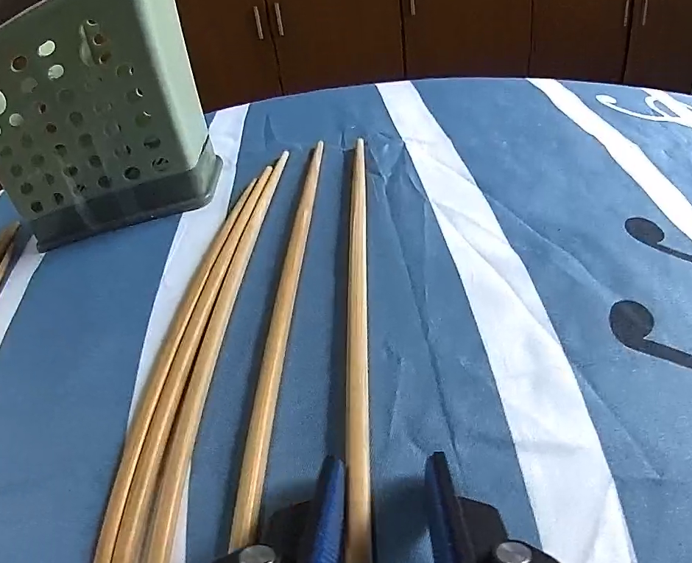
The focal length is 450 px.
Operator: What distance separates point (19, 281) from the camera?
Robot: 236 mm.
Operator: The outermost chopstick @ (358, 407) — depth?
Robot: 140 mm.
Operator: What's the distance to point (407, 337) from the camera position?
Robot: 162 mm.
Operator: What distance is point (79, 141) from the camera at?
Robot: 210 mm.
Operator: distance from camera to point (448, 528)?
Robot: 81 mm.
Operator: Find the distance between point (254, 562) and the camera.
Robot: 70 mm.
Operator: Would you say point (330, 414) sits under 70 mm away from the camera? (yes/no)
Robot: No.
